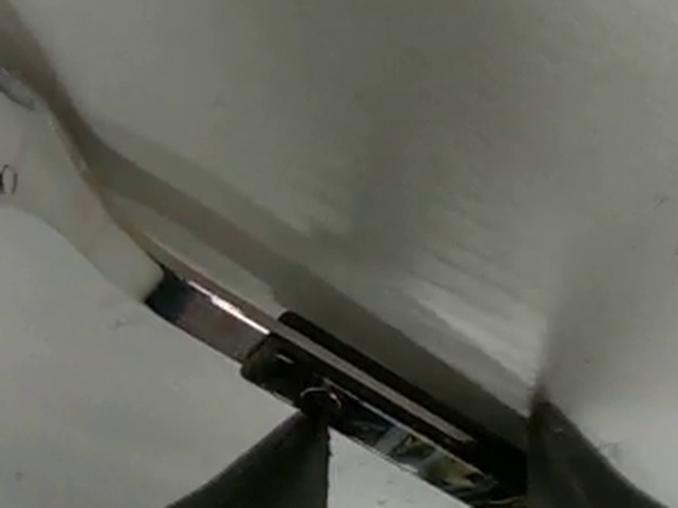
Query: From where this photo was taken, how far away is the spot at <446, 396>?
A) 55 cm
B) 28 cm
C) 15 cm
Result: C) 15 cm
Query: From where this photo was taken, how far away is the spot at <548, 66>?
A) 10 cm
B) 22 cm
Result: A) 10 cm
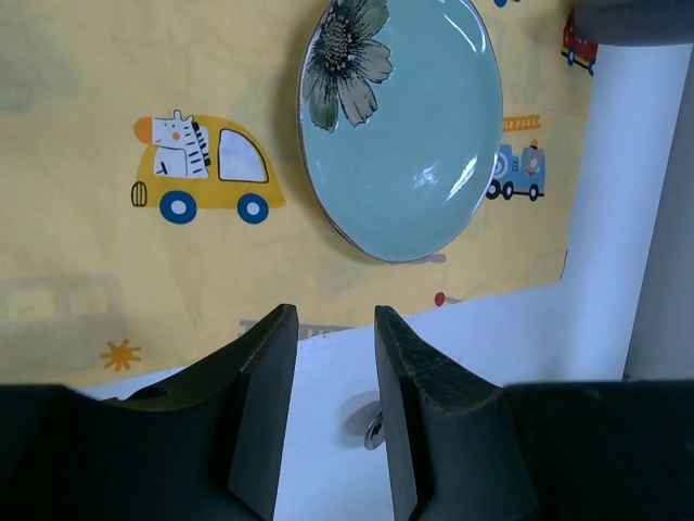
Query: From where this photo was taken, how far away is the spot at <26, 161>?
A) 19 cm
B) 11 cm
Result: A) 19 cm
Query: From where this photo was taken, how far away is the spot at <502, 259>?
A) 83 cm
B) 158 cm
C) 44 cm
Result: C) 44 cm
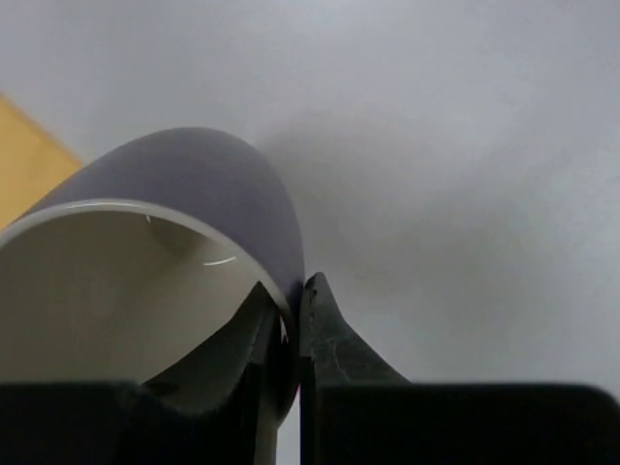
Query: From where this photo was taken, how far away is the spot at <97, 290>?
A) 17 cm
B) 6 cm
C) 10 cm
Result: A) 17 cm
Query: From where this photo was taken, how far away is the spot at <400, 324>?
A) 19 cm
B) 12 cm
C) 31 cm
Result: C) 31 cm
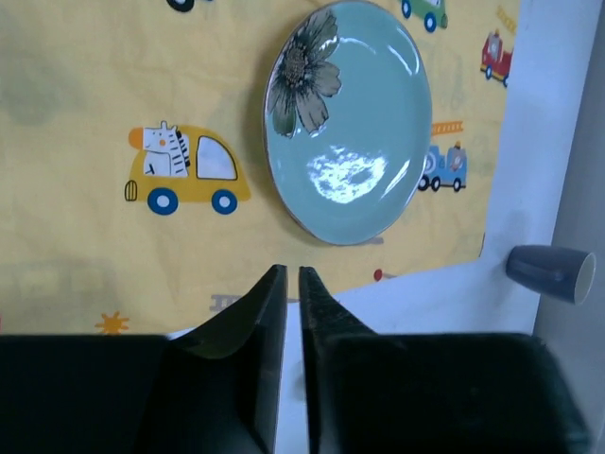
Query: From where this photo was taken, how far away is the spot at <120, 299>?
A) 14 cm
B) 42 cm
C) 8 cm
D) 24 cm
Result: D) 24 cm
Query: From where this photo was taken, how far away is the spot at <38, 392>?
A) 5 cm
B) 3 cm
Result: B) 3 cm
